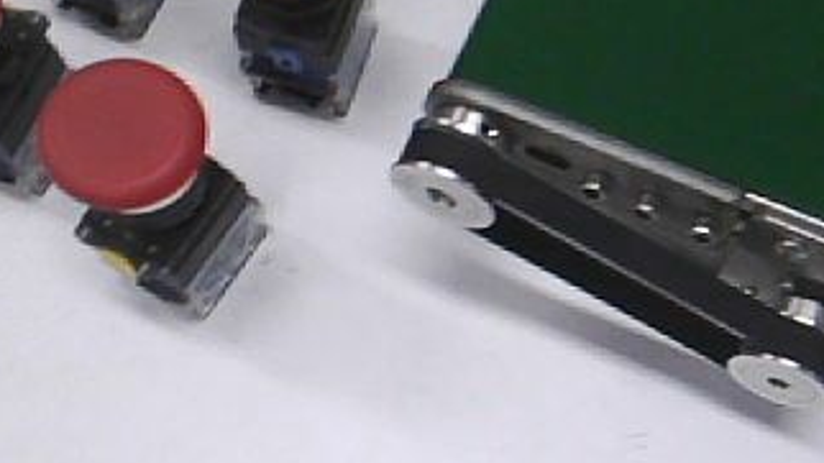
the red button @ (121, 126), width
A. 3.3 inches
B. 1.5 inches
B
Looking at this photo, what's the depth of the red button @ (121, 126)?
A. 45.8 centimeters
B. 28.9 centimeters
B
